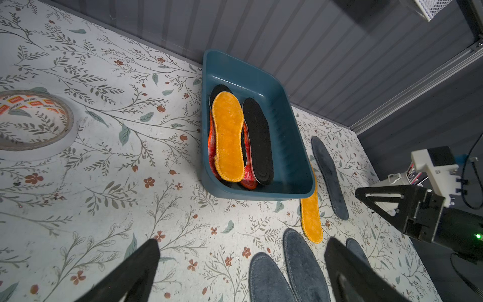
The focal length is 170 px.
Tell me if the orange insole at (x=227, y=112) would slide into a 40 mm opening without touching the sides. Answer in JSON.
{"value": false}

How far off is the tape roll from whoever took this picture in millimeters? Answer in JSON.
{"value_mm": 239}

